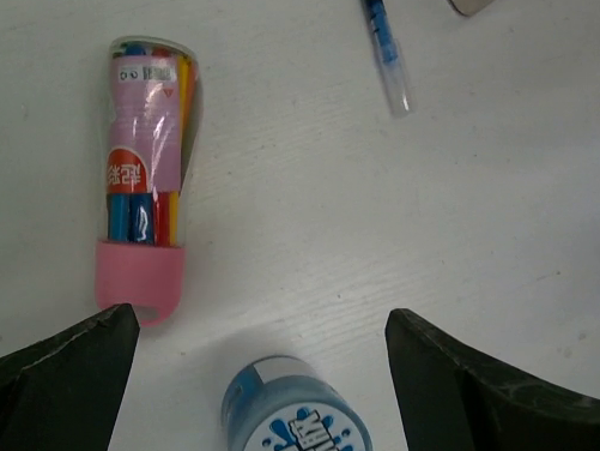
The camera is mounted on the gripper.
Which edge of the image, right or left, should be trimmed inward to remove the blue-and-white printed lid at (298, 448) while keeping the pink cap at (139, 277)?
Right
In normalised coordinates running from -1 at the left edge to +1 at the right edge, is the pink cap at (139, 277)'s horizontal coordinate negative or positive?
Negative
